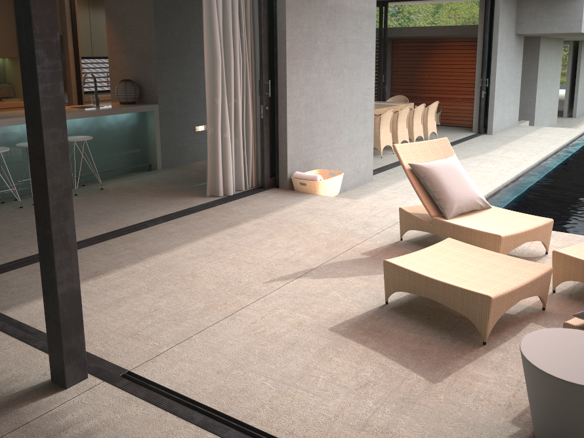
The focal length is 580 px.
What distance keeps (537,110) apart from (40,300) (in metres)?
16.2

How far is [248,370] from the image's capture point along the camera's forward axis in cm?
304

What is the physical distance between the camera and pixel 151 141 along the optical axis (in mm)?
7966

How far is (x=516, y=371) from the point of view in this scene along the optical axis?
300cm

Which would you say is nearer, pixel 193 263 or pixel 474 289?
pixel 474 289

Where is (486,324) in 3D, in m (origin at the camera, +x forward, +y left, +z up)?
(3.21, -1.06, -0.57)

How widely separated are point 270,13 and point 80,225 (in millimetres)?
3115

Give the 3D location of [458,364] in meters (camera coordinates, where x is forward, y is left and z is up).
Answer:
(3.07, -0.87, -0.75)

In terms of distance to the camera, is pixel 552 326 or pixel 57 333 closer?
pixel 57 333

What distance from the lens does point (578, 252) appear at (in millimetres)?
3850

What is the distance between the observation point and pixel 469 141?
12404mm

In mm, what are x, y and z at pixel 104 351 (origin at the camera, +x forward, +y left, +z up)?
(3246, 1018, -718)

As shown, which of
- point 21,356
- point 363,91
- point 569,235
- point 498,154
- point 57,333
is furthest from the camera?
point 498,154

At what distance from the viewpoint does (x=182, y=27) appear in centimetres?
795

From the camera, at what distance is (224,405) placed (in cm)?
275

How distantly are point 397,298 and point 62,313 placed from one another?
208cm

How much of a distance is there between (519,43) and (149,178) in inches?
431

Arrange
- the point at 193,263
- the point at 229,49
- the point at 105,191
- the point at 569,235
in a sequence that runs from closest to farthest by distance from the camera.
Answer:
the point at 193,263, the point at 569,235, the point at 229,49, the point at 105,191

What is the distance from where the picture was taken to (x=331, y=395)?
281cm

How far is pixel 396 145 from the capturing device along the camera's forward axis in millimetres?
4892

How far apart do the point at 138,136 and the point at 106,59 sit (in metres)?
3.25

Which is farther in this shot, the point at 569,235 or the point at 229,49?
the point at 229,49

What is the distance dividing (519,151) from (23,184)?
29.0 feet
